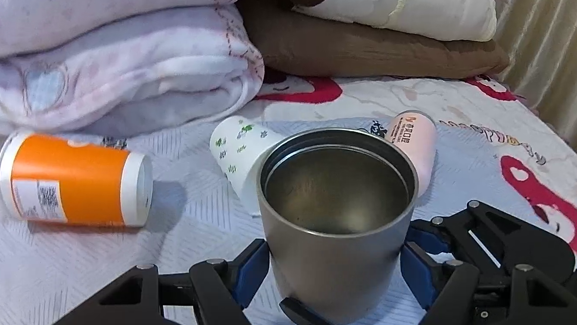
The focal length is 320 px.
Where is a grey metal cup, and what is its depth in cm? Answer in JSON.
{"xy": [336, 192], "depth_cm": 17.7}
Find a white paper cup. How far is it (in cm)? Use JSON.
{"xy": [238, 143], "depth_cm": 26.5}
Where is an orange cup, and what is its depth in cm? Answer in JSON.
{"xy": [85, 184], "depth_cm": 18.8}
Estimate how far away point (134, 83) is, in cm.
29.2
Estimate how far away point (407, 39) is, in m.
0.591
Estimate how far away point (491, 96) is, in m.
0.701
